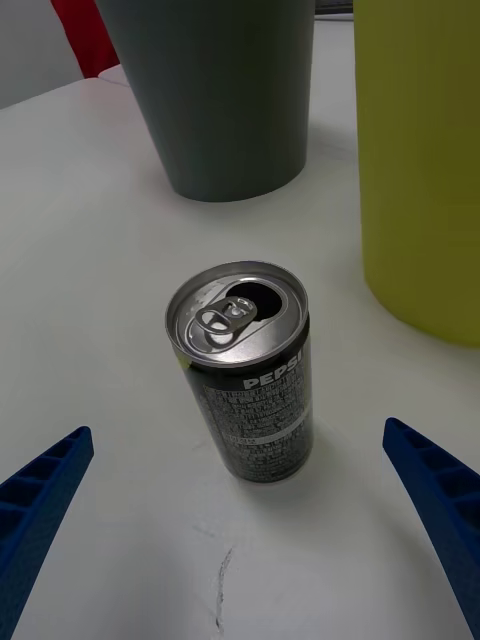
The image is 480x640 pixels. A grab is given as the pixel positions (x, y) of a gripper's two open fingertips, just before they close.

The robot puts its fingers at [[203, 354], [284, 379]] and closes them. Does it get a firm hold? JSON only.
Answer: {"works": false, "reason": "too_narrow"}

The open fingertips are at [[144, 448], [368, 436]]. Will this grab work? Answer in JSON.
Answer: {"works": false, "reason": "slips"}

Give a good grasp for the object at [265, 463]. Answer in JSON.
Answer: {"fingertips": [[156, 372], [334, 340]]}

